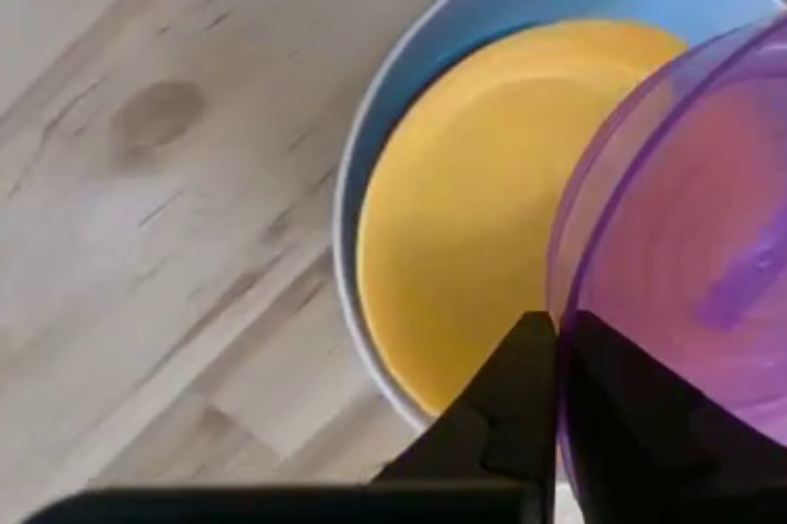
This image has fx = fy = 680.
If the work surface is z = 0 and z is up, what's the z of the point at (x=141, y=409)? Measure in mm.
0

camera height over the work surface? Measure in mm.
235

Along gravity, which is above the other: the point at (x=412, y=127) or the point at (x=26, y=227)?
point at (x=412, y=127)

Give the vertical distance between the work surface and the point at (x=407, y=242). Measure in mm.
63

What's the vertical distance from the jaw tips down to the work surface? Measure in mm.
137

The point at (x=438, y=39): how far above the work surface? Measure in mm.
56

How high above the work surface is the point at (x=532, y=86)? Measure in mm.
57

